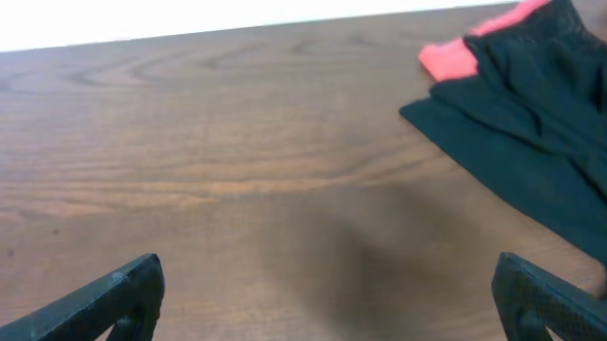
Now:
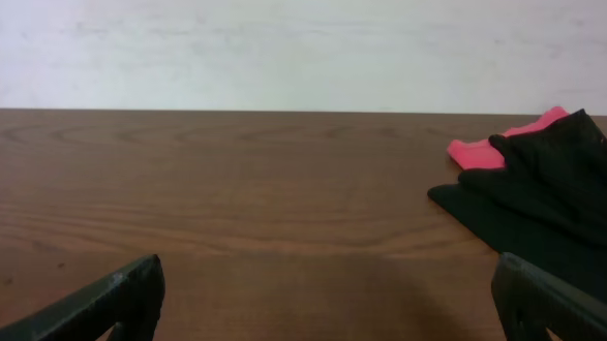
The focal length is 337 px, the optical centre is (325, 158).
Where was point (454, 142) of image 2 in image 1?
[427, 47]
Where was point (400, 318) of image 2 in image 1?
[375, 242]
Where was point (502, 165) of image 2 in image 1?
[474, 71]
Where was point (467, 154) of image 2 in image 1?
[440, 61]
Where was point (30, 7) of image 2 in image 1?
out of view
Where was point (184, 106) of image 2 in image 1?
[132, 33]
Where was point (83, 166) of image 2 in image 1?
[42, 122]
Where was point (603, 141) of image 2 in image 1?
[579, 29]
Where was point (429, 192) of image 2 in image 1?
[401, 110]
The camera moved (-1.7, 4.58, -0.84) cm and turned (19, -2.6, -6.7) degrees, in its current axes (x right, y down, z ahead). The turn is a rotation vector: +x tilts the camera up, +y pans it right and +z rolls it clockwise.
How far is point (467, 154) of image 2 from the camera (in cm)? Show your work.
In image 1: (440, 61)
Lens distortion: small
Without the rotation = (440, 61) rotated by (-19, 2.6, 6.7) degrees = (457, 189)
Disparity in y = 189 - 154 = 35 px
Pixels from centre = 189 - 158 = 31 px
Depth = (focal length * move down - pixels from centre * move ahead) / disparity = (337 * 4.58 - 31 * (-0.84)) / 35 = (1543.46 - (-26.04)) / 35 = 1569.5 / 35 = 44.8 cm
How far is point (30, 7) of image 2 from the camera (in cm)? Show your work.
In image 1: out of view, so can't triangulate
Depth by eye: about 52.7 cm
